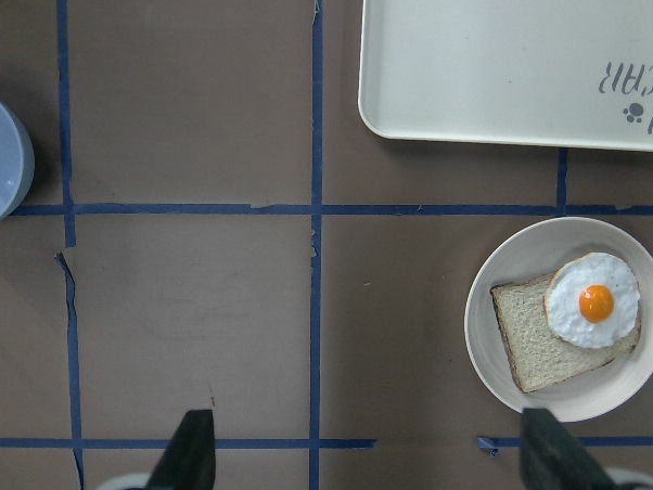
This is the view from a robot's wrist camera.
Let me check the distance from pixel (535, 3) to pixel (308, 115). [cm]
Best guess: 23.9 centimeters.

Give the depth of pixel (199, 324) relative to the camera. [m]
That's 0.499 meters.

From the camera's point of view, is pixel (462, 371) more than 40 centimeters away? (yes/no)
yes

